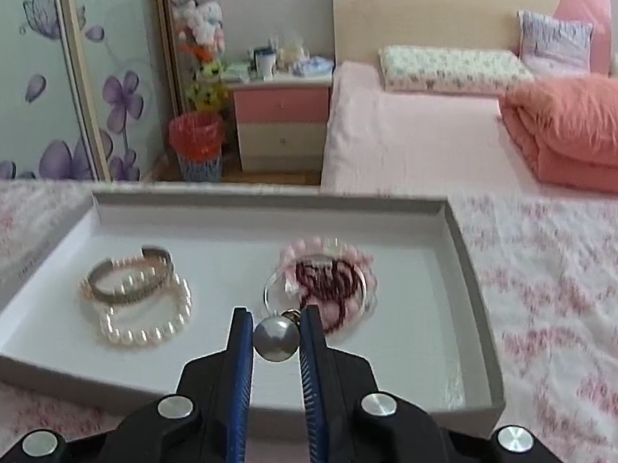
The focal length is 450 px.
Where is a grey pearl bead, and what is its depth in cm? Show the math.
Location: (275, 337)
Edges: (274, 314), (278, 362)
Span in the image = √((278 − 274)² + (362 − 314)²) = 48 px
Real span ≈ 1.4 cm
Distance from the camera = focal length × real span ÷ span in the image = 450 × 1.4 ÷ 48 = 13.1 cm
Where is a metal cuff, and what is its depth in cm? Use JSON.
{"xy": [127, 282], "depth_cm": 31.5}
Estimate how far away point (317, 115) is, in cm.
196.7
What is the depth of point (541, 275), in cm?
30.4
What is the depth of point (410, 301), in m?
0.297
